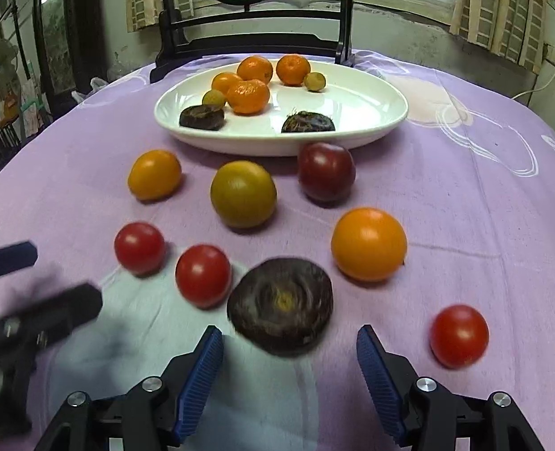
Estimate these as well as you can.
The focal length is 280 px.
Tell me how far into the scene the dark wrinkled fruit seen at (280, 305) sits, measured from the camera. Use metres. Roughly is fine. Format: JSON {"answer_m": 0.11}
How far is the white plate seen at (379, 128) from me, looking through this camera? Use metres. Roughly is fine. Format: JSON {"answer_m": 0.18}
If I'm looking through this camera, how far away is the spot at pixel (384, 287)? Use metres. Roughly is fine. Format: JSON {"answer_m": 0.14}
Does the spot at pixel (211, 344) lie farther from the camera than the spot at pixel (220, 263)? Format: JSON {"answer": false}
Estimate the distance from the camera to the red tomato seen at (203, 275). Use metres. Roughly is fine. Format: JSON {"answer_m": 0.12}
